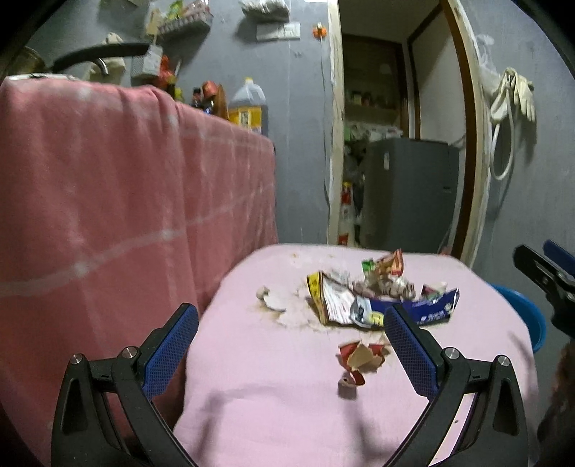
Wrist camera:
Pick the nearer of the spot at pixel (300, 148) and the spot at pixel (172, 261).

spot at pixel (172, 261)

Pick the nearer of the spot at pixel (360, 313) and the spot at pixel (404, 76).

spot at pixel (360, 313)

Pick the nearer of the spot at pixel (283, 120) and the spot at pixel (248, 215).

spot at pixel (248, 215)

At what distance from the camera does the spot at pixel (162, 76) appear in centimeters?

58.5

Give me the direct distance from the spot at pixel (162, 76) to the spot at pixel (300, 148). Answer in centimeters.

66.6

